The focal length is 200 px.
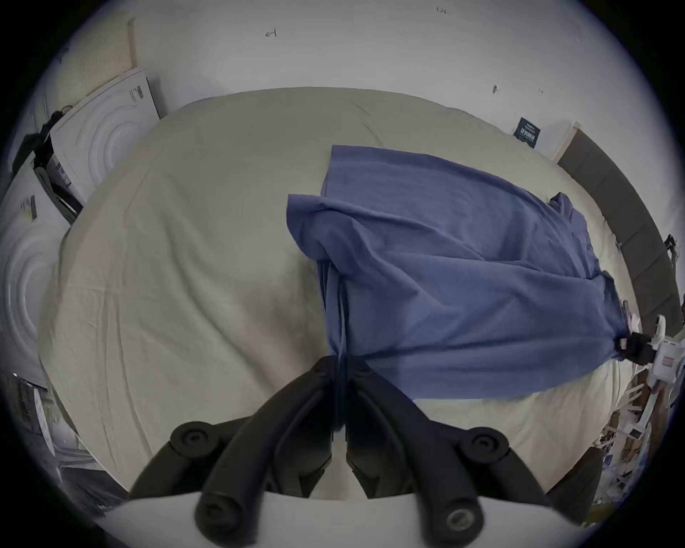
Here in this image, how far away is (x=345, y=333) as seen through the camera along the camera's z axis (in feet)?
0.449

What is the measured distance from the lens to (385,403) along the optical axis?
66mm

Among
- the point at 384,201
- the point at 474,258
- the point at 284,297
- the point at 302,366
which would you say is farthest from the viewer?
the point at 384,201

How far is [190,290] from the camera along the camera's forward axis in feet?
0.480

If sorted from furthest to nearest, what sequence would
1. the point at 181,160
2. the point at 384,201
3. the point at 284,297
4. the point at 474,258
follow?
the point at 181,160 > the point at 384,201 > the point at 474,258 > the point at 284,297

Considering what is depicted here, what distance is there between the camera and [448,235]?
18.1 cm

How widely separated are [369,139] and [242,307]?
0.309m

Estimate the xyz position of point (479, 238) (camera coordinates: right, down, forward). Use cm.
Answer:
(15.6, -4.2, 19.5)

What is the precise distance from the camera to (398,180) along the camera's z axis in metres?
0.220

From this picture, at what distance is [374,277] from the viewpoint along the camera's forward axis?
15.2cm

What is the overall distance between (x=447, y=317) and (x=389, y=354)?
58 millimetres

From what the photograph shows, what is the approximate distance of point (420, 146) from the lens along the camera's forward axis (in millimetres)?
290

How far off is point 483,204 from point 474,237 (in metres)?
0.073

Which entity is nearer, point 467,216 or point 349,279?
point 349,279

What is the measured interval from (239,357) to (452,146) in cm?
47.9

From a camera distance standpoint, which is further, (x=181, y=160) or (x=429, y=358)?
(x=181, y=160)

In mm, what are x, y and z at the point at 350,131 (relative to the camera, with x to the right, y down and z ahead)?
(13, -249, 294)

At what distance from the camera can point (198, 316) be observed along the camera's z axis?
5.40 inches

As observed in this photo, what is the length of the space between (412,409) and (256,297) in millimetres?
132

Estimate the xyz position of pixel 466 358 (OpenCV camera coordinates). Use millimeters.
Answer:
(104, 71, 141)

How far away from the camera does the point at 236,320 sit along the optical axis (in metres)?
0.139

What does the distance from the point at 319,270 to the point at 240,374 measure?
0.101 metres

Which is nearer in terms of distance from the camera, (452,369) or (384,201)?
(452,369)
